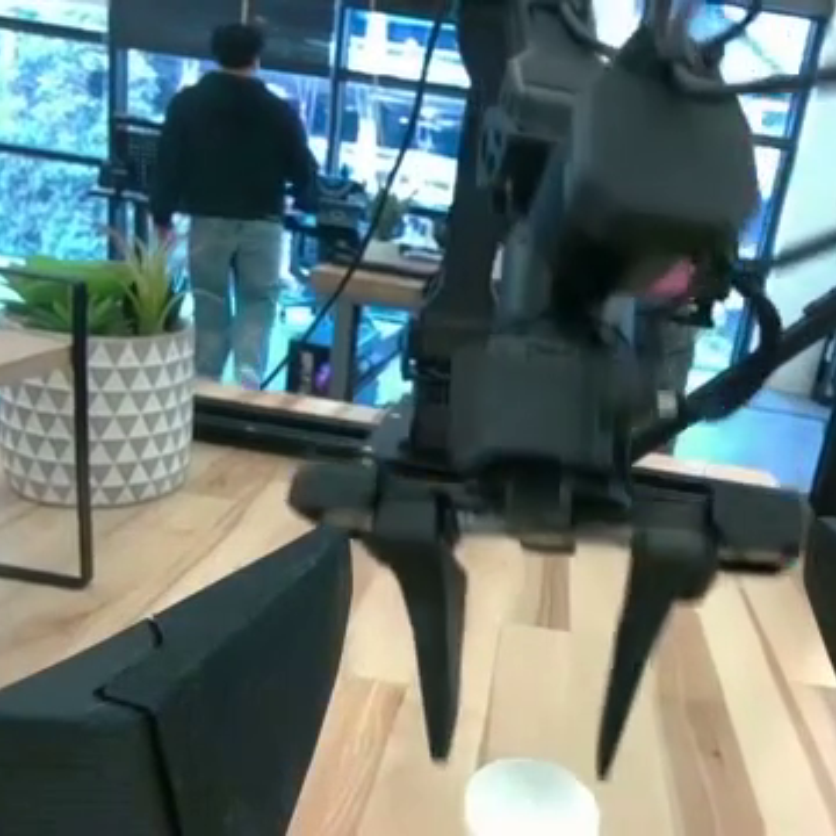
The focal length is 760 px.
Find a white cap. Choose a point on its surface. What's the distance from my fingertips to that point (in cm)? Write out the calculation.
Where the fingertips would meet: at (579, 556), depth ≈ 11.0 cm
White cap: at (530, 800), depth ≈ 25.1 cm
Forward = object depth − fingertip depth = 25.1 − 11.0 = 14.1 cm
Right of the fingertips ≈ -0.3 cm
Down from the fingertips ≈ 10.7 cm
Straight-line distance = √(forward² + right² + down²) = √(14.1² + (-0.3)² + 10.7²) = 17.7 cm
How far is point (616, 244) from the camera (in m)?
0.224
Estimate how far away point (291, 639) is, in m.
0.085
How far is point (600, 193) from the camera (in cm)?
21.5
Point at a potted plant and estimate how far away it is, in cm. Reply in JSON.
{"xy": [142, 375], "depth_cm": 52.2}
